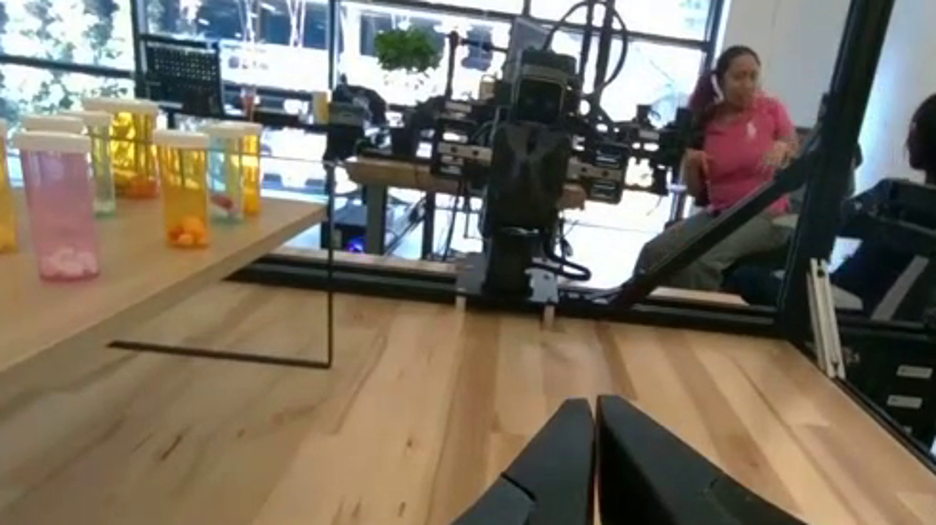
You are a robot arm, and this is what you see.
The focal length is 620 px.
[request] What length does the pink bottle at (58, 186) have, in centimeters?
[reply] 6.5 centimeters
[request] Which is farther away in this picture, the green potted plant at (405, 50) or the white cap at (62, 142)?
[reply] the green potted plant
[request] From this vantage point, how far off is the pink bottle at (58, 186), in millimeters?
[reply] 258 millimeters
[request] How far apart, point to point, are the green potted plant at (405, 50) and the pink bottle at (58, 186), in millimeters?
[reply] 2091 millimeters
